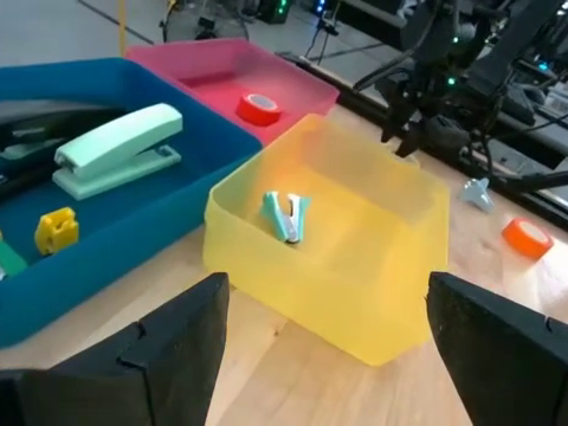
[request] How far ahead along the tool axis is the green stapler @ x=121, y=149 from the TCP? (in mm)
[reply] roughly 224 mm
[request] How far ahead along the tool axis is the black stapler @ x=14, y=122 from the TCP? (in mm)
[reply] roughly 179 mm
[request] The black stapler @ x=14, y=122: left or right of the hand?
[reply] left
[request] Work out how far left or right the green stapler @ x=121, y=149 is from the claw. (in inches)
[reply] left 6.0 in
